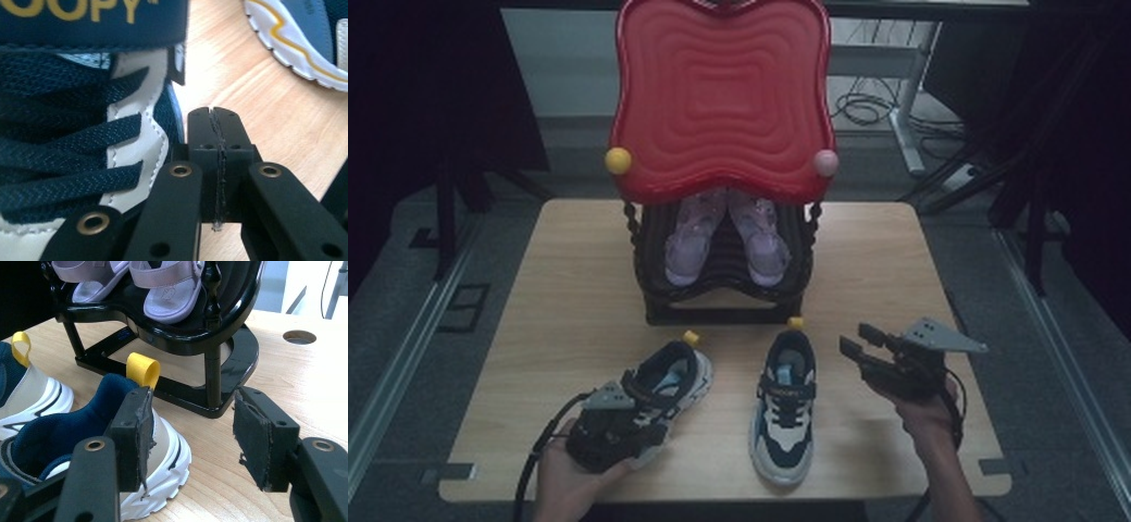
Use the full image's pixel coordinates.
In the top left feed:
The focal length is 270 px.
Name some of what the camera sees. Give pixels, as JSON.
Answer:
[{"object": "dark laces", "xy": [25, 134]}]

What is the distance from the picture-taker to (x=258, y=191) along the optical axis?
67mm

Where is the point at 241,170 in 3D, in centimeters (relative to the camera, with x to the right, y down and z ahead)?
(2.2, 1.3, 8.3)

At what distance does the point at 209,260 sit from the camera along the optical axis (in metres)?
0.128

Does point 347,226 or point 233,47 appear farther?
point 233,47

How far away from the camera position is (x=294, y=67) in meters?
0.188

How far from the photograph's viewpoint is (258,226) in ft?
0.240

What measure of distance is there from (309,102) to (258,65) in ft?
0.149

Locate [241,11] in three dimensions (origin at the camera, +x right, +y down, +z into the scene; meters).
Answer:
(0.053, -0.093, 0.207)

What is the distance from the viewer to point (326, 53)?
172 mm

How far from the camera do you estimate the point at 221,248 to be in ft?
0.432

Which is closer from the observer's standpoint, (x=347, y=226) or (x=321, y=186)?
(x=347, y=226)

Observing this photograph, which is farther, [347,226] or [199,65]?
[199,65]

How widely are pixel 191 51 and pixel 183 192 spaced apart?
0.426 feet

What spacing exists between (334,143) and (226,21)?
0.117 m

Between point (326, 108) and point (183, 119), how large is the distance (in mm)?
113

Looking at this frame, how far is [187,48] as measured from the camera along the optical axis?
0.581ft

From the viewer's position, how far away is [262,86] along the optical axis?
0.594 feet
